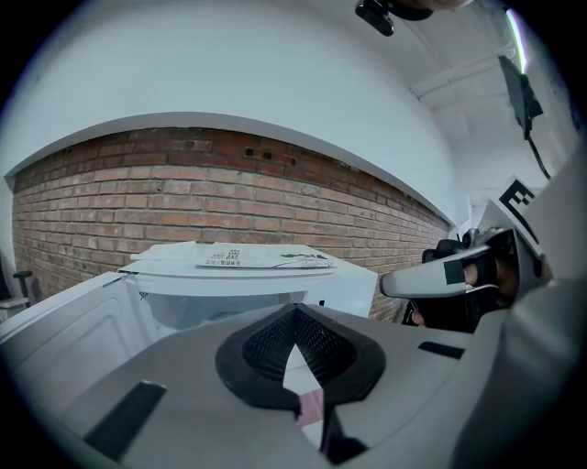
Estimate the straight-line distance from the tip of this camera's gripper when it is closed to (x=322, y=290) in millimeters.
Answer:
143

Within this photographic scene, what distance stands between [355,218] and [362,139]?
0.414 metres

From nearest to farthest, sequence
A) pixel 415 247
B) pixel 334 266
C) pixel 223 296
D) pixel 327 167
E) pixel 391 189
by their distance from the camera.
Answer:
pixel 223 296 → pixel 334 266 → pixel 327 167 → pixel 391 189 → pixel 415 247

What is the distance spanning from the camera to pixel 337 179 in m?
0.673

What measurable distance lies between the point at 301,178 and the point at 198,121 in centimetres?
46.8

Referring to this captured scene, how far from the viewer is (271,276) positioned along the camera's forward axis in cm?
20.4

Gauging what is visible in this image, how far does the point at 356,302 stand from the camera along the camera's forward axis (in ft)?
0.771

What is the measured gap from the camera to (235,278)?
182mm

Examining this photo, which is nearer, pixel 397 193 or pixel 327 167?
pixel 327 167

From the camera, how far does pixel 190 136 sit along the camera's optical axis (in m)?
0.410

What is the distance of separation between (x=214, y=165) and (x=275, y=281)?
51.5 centimetres

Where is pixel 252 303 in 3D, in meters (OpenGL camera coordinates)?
(-0.134, -0.226, -0.411)

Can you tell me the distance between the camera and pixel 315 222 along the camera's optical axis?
64.4 centimetres

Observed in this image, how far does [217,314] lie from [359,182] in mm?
903

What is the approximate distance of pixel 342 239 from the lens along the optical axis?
714mm

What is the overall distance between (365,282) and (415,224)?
4.301 feet

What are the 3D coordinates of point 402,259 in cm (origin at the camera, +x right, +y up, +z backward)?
(91.5, -21.7, -99.2)

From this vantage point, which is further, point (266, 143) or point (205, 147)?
point (266, 143)

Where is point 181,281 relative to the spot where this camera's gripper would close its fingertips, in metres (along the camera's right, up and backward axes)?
(-0.163, -0.012, -0.044)

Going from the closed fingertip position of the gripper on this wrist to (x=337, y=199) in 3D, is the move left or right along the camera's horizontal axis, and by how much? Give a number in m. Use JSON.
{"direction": "right", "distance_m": 0.217}

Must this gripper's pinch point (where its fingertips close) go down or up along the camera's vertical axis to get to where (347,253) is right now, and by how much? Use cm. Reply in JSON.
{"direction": "down", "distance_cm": 5.3}

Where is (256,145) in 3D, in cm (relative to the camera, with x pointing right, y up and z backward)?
(-15.9, 37.5, -51.4)

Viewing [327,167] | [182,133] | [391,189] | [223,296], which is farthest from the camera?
[391,189]

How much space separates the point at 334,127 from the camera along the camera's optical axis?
19.20 inches

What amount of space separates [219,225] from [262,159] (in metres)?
0.322

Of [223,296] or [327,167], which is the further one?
[327,167]

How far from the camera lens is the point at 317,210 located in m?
0.644
